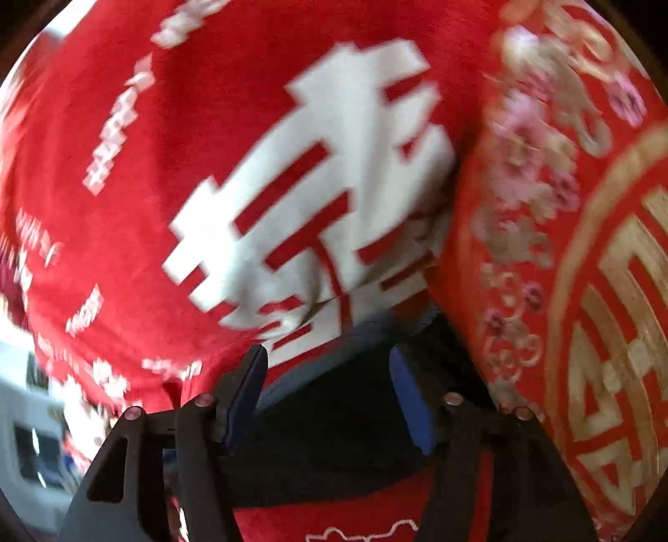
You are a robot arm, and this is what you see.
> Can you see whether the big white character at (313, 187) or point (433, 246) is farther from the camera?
point (433, 246)
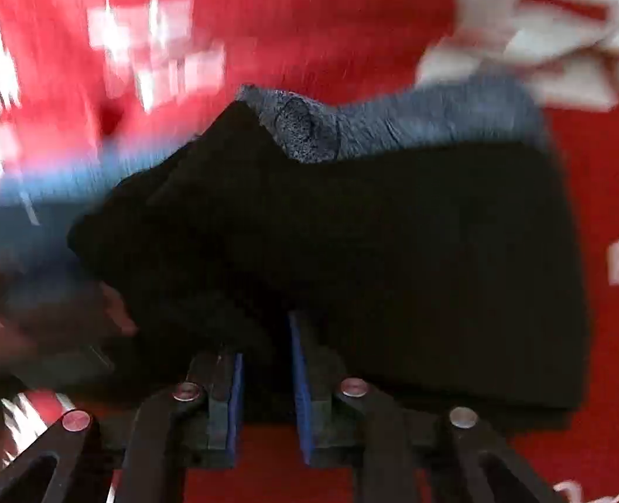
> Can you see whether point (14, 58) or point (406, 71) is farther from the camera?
point (14, 58)
